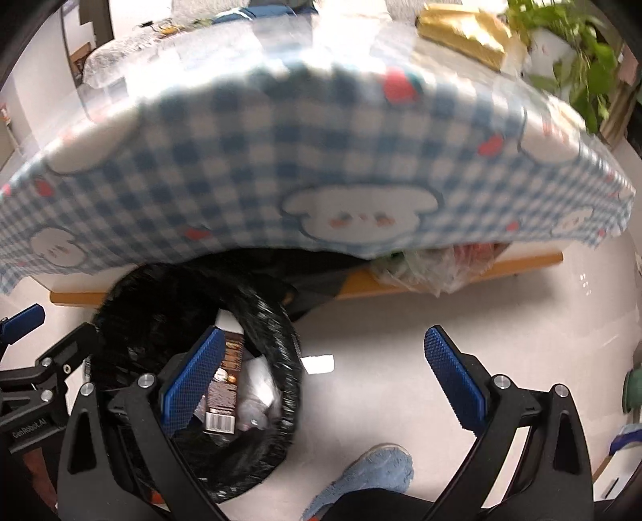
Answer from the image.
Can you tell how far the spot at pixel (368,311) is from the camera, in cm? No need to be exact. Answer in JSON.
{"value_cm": 52}
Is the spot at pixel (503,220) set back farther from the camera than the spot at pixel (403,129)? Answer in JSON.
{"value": true}
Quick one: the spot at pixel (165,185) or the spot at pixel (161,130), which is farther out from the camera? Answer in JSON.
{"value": "spot at pixel (165,185)"}
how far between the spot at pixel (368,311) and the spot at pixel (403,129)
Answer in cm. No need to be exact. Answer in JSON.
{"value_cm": 44}
